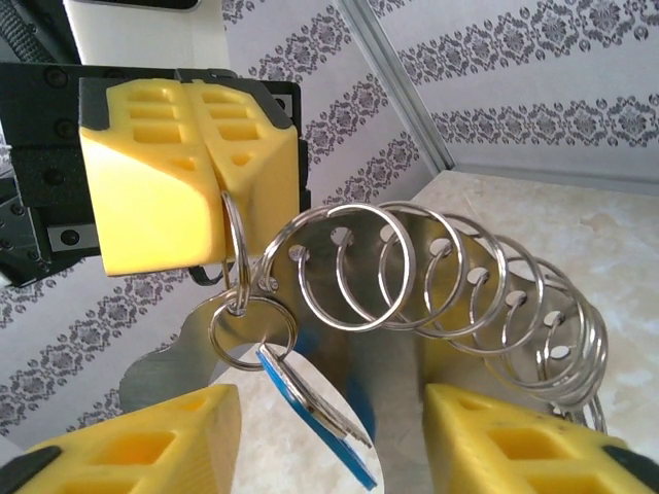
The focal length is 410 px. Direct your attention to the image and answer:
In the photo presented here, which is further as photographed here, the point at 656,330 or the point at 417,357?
the point at 656,330

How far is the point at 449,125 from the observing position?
0.772 meters

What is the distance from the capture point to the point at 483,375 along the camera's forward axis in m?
0.098

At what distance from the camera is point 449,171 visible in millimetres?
807

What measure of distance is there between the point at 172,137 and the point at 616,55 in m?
0.530

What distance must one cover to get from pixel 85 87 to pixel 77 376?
75.0cm

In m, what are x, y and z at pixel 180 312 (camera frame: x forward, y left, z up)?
(0.742, 0.274, -0.112)

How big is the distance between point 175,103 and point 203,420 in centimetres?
7.9

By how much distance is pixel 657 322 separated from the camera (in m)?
0.368

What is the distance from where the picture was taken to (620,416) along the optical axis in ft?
1.089

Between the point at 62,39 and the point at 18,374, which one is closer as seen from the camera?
the point at 62,39

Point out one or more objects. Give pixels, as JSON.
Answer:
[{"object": "keyring", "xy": [453, 268]}, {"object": "blue key", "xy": [314, 418]}]

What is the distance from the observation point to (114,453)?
0.068 meters

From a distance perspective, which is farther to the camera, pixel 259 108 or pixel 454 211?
pixel 454 211

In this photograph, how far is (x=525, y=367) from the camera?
10.1cm

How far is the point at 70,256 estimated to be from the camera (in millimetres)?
148

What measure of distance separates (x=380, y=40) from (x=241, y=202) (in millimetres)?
762

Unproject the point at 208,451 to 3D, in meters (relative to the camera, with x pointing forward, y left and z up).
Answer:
(0.073, 0.022, -0.036)
